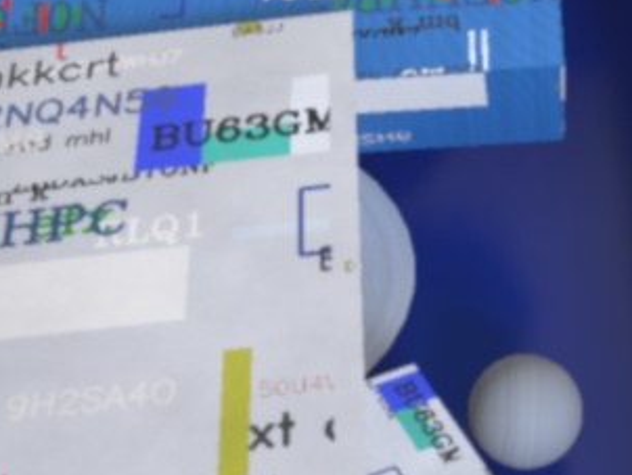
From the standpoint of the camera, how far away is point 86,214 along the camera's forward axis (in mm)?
464

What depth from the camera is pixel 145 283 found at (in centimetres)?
44.2

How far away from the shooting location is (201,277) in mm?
439

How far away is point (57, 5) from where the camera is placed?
544 millimetres

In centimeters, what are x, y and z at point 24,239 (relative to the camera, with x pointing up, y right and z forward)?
(-0.1, -9.3, 46.2)

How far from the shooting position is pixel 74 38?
1.765 feet

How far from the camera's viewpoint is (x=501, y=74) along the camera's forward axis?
509 millimetres

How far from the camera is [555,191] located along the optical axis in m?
0.609

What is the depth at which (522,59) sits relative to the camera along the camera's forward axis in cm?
50.5
